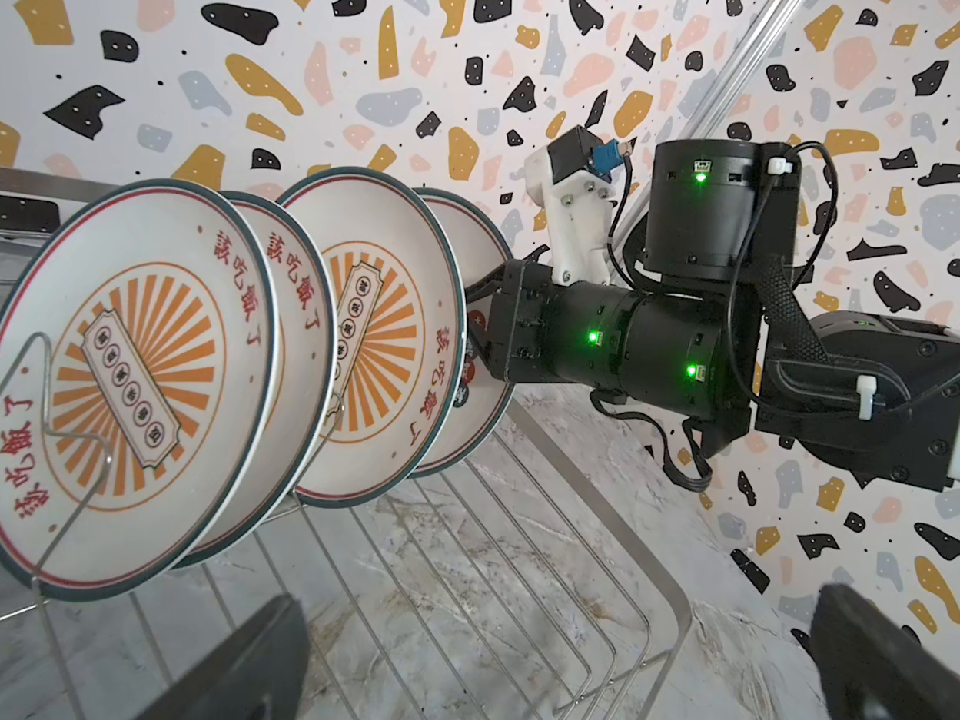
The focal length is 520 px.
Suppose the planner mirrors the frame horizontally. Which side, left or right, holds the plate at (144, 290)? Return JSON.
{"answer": "right"}
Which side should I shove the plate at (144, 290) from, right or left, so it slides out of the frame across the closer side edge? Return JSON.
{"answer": "right"}
